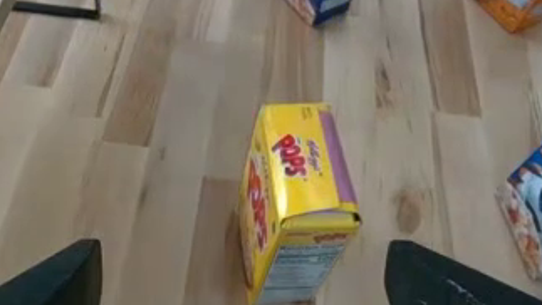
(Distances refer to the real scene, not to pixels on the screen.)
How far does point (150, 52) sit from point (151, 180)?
129 millimetres

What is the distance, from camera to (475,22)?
0.543 m

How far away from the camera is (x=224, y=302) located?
0.358 meters

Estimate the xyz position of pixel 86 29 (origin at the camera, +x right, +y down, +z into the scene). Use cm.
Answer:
(-16.5, -11.0, 47.3)

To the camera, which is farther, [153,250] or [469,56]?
[469,56]

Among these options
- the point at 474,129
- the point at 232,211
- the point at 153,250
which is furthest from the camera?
the point at 474,129

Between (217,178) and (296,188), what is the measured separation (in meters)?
0.152

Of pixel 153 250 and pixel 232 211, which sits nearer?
pixel 153 250

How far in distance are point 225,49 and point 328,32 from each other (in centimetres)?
9.7

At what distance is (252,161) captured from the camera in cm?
32.8

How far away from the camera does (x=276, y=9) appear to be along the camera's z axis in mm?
518

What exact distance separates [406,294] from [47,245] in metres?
0.317

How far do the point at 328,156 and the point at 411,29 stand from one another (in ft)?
0.957

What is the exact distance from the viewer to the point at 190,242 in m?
0.378

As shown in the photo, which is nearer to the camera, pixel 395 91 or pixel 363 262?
pixel 363 262

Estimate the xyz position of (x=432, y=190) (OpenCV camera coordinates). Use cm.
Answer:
(12.0, 2.9, 43.0)

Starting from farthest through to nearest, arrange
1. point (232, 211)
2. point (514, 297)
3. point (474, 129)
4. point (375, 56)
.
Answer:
point (375, 56)
point (474, 129)
point (232, 211)
point (514, 297)

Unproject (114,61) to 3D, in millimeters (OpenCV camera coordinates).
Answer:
(-135, -78, 457)

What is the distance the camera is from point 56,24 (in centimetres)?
47.2

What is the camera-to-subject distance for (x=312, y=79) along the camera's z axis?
476 mm

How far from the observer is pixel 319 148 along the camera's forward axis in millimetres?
280

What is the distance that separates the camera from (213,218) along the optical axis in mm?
390

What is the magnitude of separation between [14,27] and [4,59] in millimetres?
38
